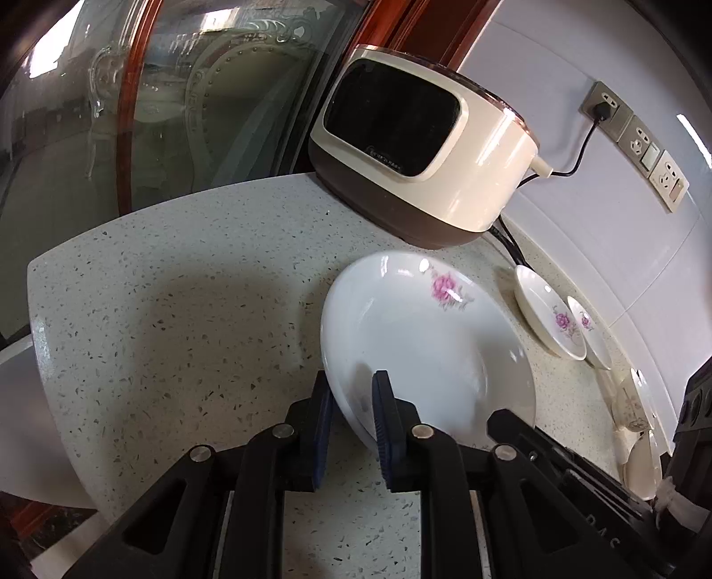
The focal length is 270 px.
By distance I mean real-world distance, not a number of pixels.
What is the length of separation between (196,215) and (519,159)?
268 mm

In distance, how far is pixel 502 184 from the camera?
20.2cm

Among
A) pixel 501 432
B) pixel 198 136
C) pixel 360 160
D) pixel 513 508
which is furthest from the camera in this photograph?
pixel 198 136

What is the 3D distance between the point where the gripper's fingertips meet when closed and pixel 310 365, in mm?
22

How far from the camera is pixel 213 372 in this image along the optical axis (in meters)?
0.111

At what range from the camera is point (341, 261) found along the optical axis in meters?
0.198

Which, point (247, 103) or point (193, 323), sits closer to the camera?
point (193, 323)

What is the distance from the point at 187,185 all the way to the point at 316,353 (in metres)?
0.368

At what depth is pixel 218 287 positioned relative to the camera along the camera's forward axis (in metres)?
0.141

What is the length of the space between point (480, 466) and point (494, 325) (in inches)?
5.26

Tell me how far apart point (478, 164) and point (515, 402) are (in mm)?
175

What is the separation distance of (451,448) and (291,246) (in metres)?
0.162

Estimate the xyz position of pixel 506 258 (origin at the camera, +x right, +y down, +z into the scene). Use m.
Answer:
(0.240, -0.073, 0.374)

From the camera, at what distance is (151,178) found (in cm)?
25.6

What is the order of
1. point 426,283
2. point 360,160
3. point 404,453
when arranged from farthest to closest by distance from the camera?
point 360,160
point 426,283
point 404,453

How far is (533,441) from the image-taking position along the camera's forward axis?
0.096 meters

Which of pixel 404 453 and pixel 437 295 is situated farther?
pixel 437 295

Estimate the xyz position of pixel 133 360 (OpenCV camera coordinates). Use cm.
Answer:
(-10.0, 2.5, 9.5)

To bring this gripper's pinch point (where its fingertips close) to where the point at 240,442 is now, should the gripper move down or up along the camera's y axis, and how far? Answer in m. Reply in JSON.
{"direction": "down", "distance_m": 0.022}

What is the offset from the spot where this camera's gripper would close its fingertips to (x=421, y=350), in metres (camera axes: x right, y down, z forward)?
(0.041, -0.008, 0.024)

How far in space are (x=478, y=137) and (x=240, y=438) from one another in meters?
0.239

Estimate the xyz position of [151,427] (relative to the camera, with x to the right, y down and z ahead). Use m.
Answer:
(-0.082, 0.050, 0.082)

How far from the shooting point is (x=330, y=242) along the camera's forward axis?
0.208 meters

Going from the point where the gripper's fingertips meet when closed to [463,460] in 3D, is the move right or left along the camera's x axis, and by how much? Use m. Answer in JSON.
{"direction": "right", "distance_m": 0.032}

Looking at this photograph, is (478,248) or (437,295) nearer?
(437,295)

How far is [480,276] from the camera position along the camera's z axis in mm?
286

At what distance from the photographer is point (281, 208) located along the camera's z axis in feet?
0.701
